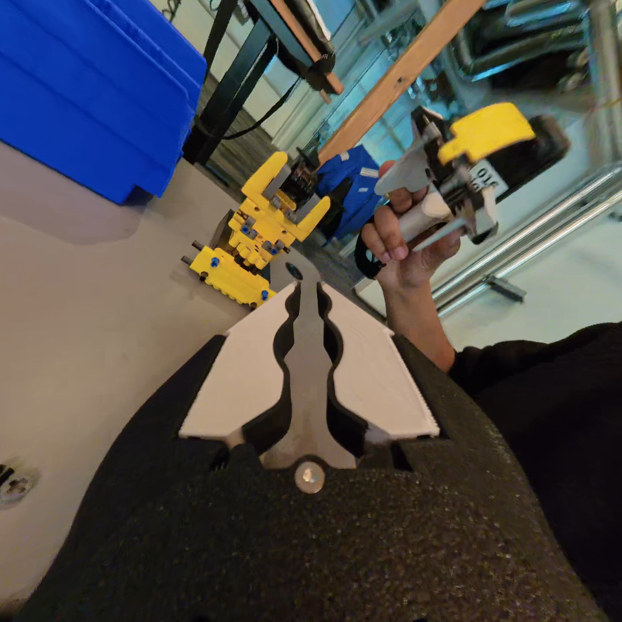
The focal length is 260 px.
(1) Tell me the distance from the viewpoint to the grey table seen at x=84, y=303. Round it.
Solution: 14 cm
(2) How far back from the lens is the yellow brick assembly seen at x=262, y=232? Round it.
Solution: 20 cm
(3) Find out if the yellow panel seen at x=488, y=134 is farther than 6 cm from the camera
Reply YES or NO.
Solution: YES
